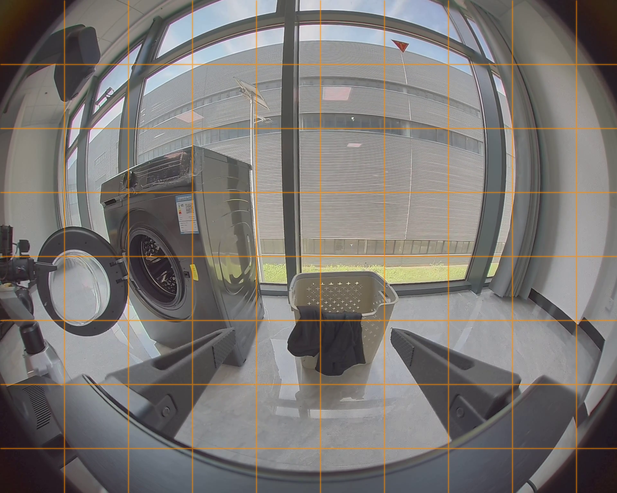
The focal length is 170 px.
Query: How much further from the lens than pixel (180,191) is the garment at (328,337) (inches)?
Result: 4.4
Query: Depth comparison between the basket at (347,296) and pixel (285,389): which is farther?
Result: basket at (347,296)
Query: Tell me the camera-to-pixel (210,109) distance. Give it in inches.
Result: 32.5
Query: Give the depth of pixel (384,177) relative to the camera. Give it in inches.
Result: 36.4
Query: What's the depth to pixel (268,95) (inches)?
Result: 31.4
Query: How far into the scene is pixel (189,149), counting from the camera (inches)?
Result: 13.6
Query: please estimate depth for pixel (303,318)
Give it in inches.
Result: 18.6
